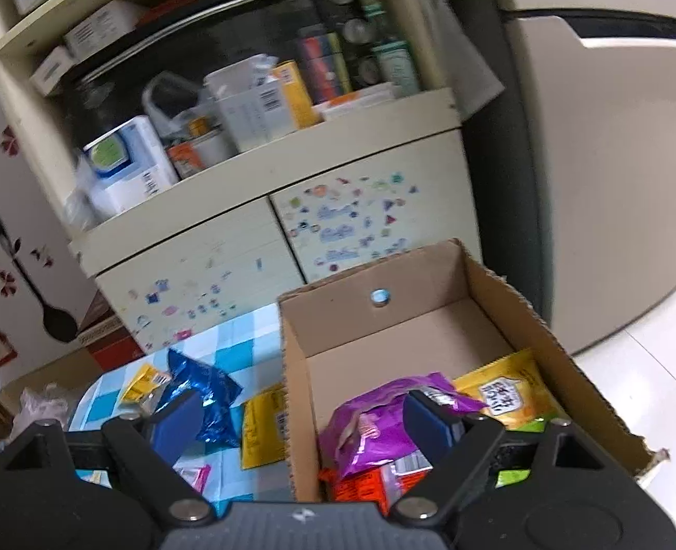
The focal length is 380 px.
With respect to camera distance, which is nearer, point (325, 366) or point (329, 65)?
point (325, 366)

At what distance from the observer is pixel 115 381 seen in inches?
18.90

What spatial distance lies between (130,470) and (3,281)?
122.3 cm

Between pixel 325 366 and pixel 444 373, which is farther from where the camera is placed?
pixel 325 366

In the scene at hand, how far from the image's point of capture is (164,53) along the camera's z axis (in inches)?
16.92

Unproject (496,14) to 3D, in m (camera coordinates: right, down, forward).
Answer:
(0.199, -0.319, 0.362)

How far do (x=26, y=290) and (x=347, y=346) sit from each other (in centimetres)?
104.3

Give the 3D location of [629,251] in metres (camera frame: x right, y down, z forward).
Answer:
(0.473, -0.048, 0.492)

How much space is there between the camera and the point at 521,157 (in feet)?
1.554

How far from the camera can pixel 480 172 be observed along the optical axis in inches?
22.69

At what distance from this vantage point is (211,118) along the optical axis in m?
0.446

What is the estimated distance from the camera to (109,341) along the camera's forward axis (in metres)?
0.667

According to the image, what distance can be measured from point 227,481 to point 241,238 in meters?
0.288

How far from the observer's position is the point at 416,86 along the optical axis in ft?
1.524

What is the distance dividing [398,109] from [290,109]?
0.430ft

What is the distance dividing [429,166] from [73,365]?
116.5 cm

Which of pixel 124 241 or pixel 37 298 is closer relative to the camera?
pixel 124 241

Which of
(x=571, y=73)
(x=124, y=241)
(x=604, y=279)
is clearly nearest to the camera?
(x=571, y=73)

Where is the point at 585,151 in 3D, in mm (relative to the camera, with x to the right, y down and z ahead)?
(316, -160, 399)

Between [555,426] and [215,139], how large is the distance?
46.1cm

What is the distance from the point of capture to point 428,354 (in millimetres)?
336

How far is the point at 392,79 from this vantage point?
458 millimetres

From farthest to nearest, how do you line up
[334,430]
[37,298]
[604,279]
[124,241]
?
[37,298], [604,279], [124,241], [334,430]
